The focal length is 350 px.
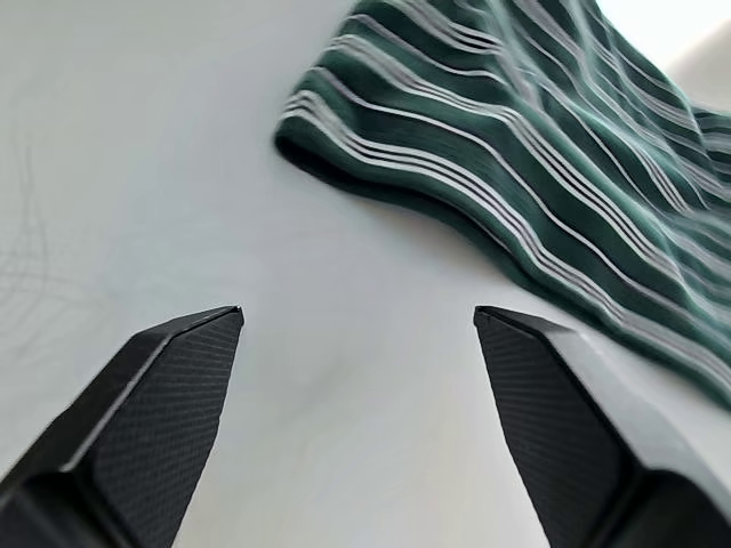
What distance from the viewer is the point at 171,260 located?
117 millimetres

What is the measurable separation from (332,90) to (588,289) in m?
0.152

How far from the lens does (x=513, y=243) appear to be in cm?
16.4

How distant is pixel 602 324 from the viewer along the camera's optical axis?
0.178 meters

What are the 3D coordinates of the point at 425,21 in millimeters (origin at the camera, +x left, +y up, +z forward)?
(-28, 124, 158)

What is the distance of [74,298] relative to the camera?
0.346 ft

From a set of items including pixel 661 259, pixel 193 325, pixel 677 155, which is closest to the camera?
pixel 193 325

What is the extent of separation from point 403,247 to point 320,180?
0.151 feet

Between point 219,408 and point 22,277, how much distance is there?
71 mm

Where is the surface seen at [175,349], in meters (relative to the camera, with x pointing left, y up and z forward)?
(0.037, -0.011, 0.068)

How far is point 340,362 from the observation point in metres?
0.130

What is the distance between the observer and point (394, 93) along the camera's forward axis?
0.145m

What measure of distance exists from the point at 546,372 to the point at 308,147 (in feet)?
0.398

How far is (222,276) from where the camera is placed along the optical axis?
12.0cm

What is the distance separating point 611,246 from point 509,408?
152 mm

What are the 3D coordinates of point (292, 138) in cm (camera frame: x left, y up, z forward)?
(2.9, 6.4, 14.3)

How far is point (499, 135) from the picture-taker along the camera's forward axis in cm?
16.5

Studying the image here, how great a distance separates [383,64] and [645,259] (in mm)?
175

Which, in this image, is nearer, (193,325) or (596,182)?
(193,325)

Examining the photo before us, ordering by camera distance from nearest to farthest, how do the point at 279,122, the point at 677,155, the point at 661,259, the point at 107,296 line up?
1. the point at 107,296
2. the point at 279,122
3. the point at 661,259
4. the point at 677,155

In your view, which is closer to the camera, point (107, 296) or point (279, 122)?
point (107, 296)

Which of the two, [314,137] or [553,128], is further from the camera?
[553,128]

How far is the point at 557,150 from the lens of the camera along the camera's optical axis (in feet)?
0.593
